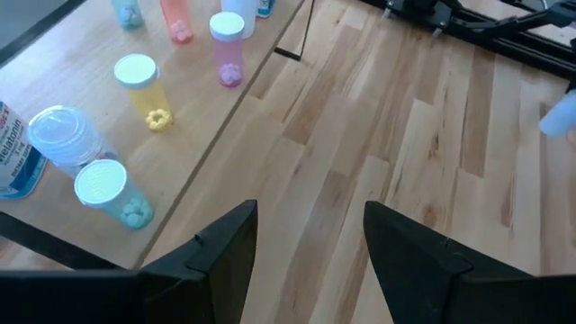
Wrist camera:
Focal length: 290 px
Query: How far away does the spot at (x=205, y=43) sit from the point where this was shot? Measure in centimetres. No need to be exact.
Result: The spot at (x=205, y=43) is at a depth of 29 centimetres.
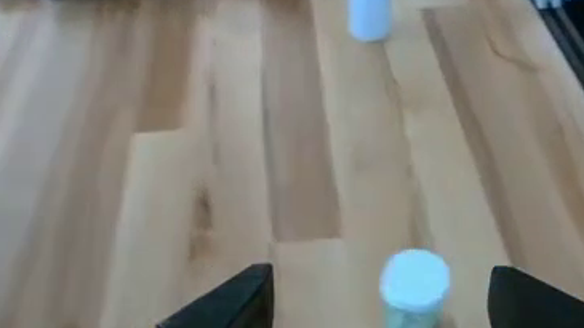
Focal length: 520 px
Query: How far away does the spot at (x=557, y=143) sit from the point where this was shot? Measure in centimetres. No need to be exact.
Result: The spot at (x=557, y=143) is at a depth of 32 centimetres.
